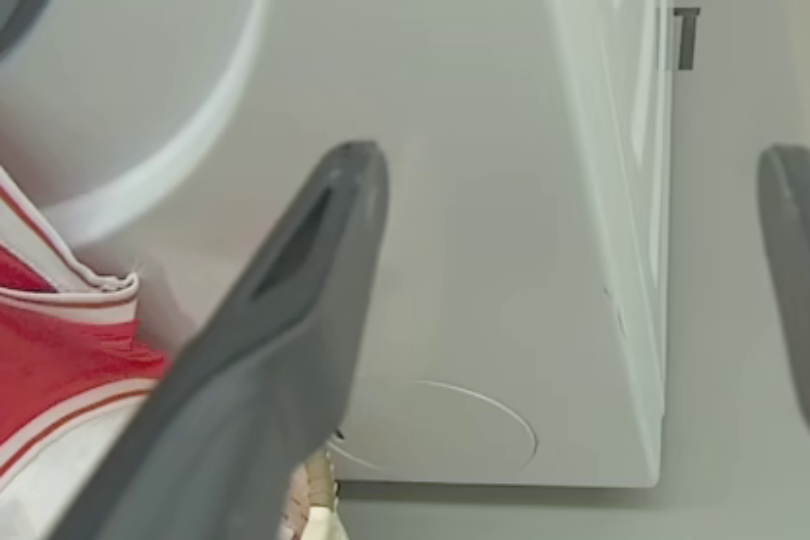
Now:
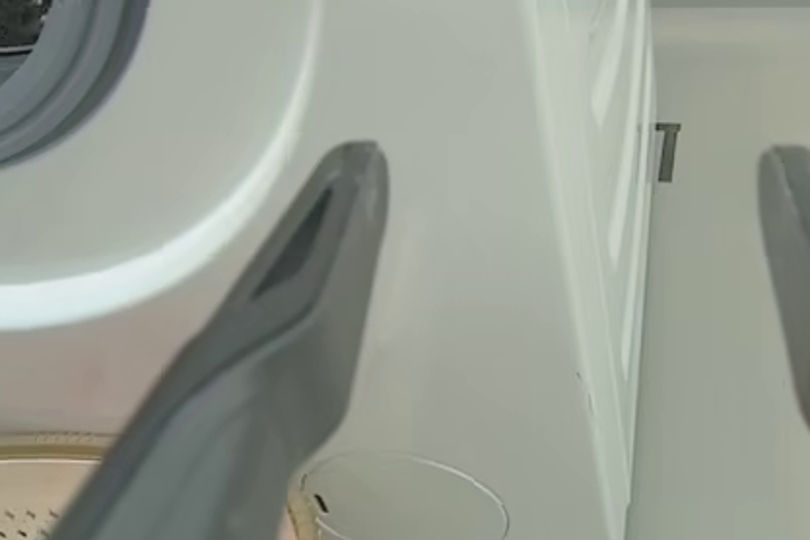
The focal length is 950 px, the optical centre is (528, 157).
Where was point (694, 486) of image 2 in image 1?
[730, 393]
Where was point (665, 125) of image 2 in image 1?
[684, 9]
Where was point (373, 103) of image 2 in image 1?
out of view
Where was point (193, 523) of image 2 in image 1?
on the gripper
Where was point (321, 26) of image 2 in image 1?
out of view
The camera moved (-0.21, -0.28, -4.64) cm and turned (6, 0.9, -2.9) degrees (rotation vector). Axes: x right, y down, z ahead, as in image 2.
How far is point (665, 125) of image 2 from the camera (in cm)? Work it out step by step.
In image 1: (684, 9)
Lens distortion: small
Corrected for the turn = (684, 9) rotated by (-6, -0.9, 2.9) degrees = (672, 117)
Parallax in y = 117 - 125 = -8 px, too small to triangulate
Depth by eye ≈ 87.7 cm
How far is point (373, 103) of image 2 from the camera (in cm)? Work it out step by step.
In image 1: out of view, so can't triangulate
Depth by eye ≈ 32.0 cm
